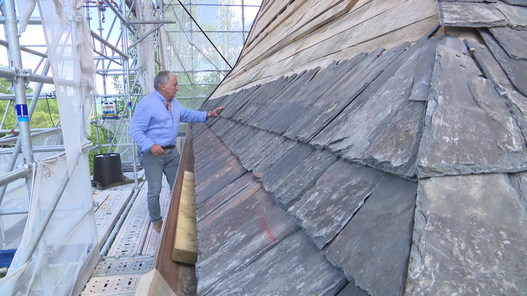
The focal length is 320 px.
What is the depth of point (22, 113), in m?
2.676
